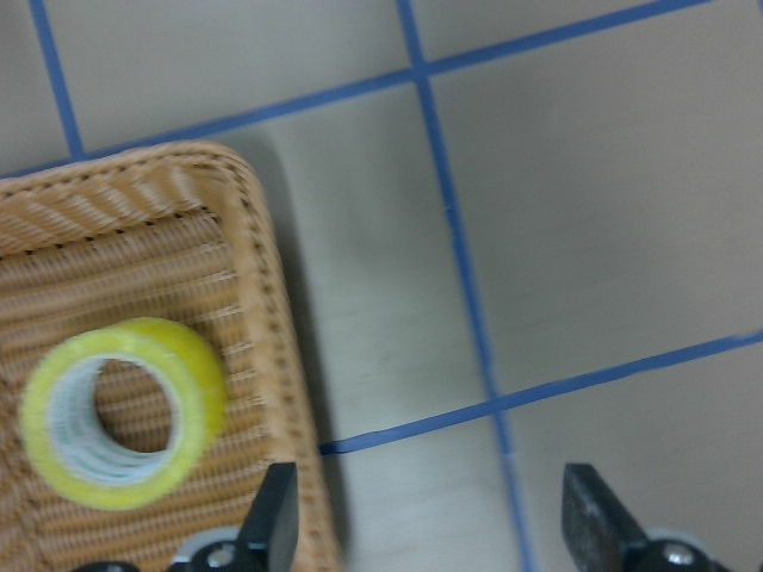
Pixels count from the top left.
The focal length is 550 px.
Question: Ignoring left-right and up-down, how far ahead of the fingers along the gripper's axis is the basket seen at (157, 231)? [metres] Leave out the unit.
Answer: 0.235

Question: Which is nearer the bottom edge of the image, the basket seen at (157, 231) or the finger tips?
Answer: the finger tips

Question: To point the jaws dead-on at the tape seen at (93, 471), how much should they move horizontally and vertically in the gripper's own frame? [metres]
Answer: left by 0.198 / down by 0.080

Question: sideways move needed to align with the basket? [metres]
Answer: left by 0.173

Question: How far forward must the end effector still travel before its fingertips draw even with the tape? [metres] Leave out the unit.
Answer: 0.180

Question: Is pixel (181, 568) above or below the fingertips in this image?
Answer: below

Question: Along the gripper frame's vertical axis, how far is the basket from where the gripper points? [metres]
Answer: up by 0.071

